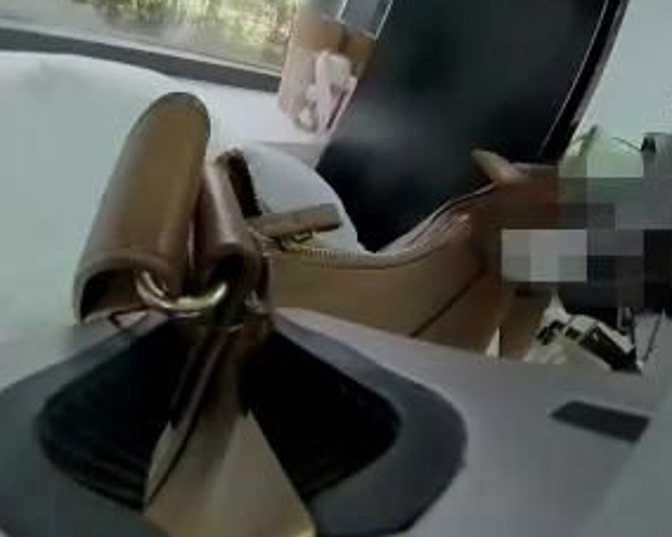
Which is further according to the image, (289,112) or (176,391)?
(289,112)

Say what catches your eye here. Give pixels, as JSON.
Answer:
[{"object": "brass ring", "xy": [188, 303]}]

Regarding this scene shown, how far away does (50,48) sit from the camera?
395mm

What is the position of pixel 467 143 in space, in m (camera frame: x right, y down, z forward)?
(0.234, -0.199, 0.610)

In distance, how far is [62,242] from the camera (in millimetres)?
248

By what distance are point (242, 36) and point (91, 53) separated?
472mm

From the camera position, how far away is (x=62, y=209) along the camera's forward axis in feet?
0.789

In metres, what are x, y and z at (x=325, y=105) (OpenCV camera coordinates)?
(-0.008, -0.351, 0.741)

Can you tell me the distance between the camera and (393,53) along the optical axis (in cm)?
60.5

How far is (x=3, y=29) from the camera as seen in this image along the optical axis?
1.008ft

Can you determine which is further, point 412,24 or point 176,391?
point 412,24

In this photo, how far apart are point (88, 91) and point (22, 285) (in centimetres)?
18.7

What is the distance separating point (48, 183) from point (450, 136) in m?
0.613

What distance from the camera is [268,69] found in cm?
92.0

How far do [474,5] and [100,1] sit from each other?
0.731m

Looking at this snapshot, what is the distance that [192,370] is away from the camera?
0.105 metres

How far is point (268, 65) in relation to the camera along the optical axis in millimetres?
932

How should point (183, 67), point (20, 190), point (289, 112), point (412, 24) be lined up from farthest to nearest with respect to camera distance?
point (289, 112) > point (183, 67) > point (412, 24) > point (20, 190)
